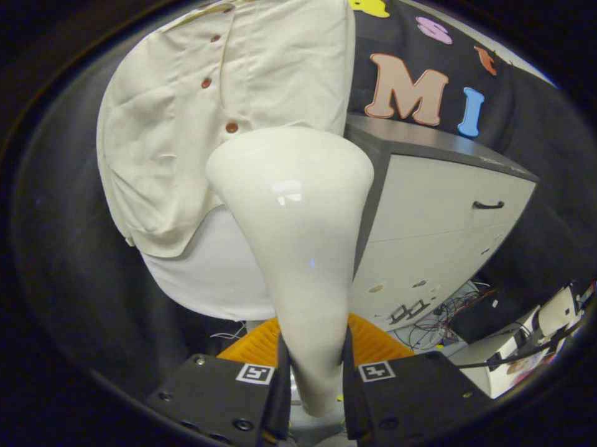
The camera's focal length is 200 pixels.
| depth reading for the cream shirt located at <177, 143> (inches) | 7.4 |
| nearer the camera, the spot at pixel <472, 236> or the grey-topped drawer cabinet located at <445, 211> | grey-topped drawer cabinet located at <445, 211> |
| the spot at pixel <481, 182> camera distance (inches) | 7.4 |
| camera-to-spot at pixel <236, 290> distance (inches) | 13.0 |
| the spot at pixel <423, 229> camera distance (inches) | 9.5 |
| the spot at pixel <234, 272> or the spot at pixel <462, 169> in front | spot at pixel <462, 169> |
